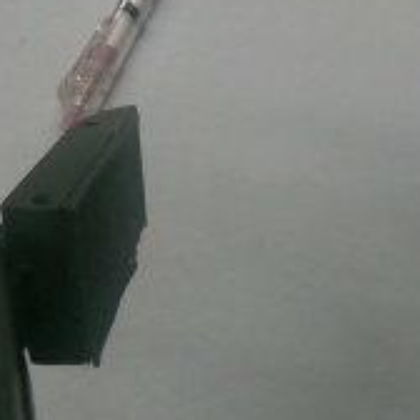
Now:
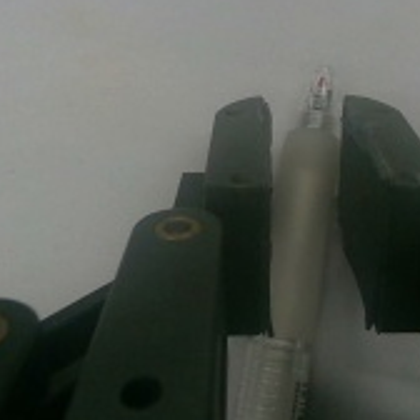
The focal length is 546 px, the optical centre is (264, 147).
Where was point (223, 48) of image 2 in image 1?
out of view
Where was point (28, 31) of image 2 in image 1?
out of view
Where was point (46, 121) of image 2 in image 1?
out of view
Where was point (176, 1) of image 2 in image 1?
out of view
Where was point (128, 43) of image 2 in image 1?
out of view
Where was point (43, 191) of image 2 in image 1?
out of view
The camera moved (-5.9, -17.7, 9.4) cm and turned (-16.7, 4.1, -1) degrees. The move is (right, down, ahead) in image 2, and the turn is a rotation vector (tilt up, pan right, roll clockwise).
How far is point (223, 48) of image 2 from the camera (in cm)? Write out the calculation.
Match in image 1: out of view, so can't triangulate
Depth by eye ≈ 12.7 cm
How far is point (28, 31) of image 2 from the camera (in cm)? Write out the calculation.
Match in image 1: out of view, so can't triangulate
Depth by eye ≈ 12.8 cm
